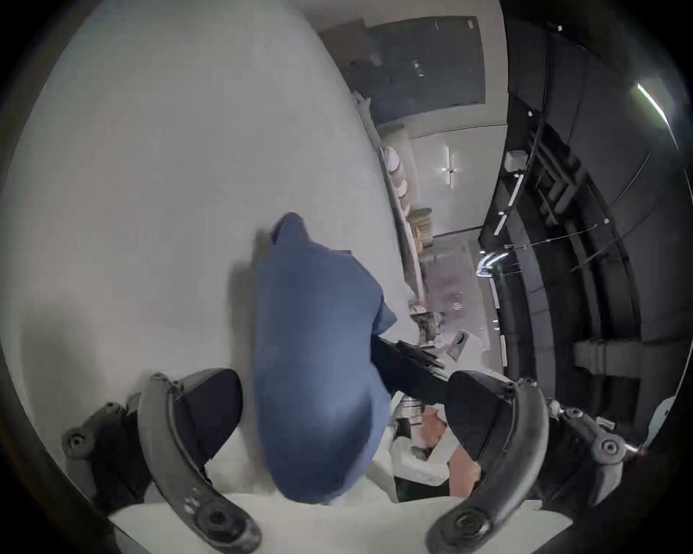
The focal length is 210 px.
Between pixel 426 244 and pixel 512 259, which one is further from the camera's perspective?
pixel 426 244

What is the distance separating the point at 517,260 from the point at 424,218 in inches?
97.22

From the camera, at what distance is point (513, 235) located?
3574 millimetres

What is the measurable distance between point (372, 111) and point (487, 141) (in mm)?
2088

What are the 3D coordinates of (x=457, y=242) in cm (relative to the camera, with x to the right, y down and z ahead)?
(363.3, -111.0, 605.4)

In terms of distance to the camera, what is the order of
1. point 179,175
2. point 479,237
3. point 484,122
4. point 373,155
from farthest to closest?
1. point 479,237
2. point 484,122
3. point 373,155
4. point 179,175

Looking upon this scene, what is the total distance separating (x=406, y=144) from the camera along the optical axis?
8.559 ft

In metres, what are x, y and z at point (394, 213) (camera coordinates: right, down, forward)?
(0.498, -0.669, 2.061)

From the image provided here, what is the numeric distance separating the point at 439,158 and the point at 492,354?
500.2cm

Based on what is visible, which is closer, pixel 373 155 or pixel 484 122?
pixel 373 155

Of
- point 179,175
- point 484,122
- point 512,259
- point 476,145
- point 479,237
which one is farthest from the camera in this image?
point 479,237

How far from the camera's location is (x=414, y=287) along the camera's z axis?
2.696 metres

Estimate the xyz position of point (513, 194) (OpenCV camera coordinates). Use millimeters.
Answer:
(3019, -1496, 2732)

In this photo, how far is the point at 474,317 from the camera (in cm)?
539.1

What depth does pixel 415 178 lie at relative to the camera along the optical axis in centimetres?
332.2

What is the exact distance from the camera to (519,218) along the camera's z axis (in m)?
3.094

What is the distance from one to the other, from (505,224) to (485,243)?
171.2cm

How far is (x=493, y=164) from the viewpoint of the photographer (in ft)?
9.737

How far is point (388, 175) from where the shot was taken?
96.45 inches

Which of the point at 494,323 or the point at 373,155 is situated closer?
the point at 373,155

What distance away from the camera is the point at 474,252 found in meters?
5.765

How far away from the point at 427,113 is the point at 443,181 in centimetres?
161.2

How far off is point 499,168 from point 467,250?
3.289 metres
